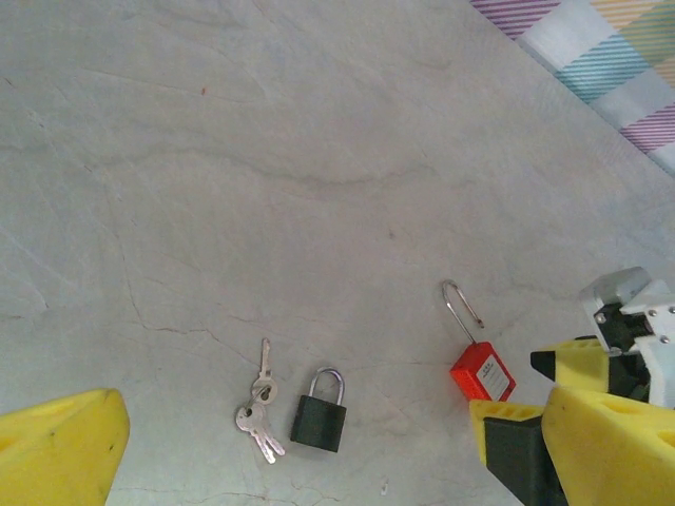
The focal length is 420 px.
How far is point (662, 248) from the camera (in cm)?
62.6
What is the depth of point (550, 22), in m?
0.533
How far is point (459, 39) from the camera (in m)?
0.475
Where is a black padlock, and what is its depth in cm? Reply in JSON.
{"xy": [319, 414], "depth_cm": 25.9}
